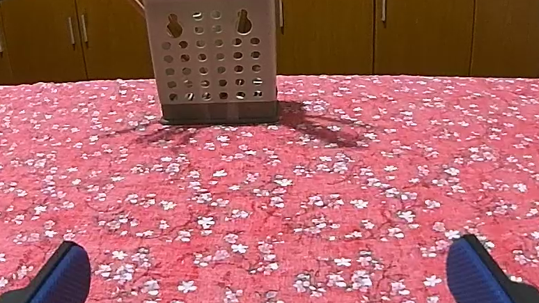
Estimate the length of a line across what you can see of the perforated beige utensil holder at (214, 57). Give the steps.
Actual size ≈ 12.8 cm
Opposite edges: (151, 53), (275, 50)
Size in the image = √((275 − 151)² + (53 − 50)²) = 124 px
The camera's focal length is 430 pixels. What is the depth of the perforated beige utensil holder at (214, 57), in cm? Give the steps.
Depth = focal length × actual size / size in the image = 430 × 12.8 / 124 = 44.4 cm
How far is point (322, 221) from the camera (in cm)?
29.8
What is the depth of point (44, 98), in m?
0.556
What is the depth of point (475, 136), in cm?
40.6
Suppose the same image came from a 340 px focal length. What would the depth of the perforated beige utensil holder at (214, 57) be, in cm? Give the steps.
Depth = focal length × actual size / size in the image = 340 × 12.8 / 124 = 35.1 cm
